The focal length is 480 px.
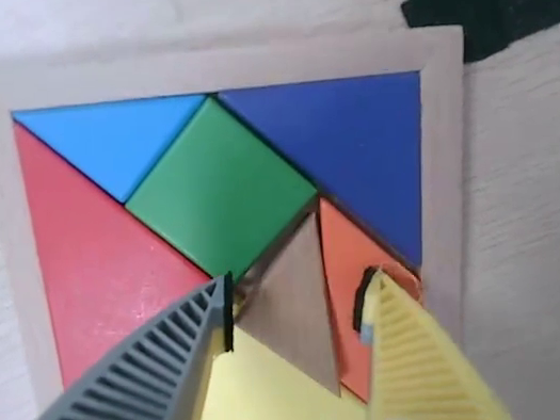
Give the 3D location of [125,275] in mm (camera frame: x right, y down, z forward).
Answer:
(-41, 17, 126)

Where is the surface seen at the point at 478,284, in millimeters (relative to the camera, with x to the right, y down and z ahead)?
(55, 21, 138)

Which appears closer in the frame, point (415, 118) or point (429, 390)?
point (429, 390)

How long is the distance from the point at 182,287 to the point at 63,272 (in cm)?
3.2

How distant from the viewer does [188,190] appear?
0.120 metres

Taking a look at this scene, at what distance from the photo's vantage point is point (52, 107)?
0.386 feet

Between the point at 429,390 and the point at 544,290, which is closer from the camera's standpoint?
the point at 429,390

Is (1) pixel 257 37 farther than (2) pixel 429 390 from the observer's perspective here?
Yes

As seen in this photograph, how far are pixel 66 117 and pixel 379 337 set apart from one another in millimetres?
89

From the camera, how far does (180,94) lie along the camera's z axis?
0.118 metres

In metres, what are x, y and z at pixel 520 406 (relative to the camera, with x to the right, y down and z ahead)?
(0.070, 0.058, 0.146)

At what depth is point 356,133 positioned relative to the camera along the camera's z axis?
12.0 centimetres

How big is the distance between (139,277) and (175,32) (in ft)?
0.208

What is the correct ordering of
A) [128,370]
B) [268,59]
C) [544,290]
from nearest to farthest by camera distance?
1. [128,370]
2. [268,59]
3. [544,290]

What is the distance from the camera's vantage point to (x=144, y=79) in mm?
118

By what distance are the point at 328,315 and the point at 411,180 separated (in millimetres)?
40

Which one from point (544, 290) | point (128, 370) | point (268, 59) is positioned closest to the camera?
point (128, 370)

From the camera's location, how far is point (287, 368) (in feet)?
0.428

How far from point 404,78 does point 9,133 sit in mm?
101

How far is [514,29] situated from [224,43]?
7.2cm

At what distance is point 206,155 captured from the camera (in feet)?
0.388

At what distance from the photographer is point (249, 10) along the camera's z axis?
121mm

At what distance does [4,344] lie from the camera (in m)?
0.137
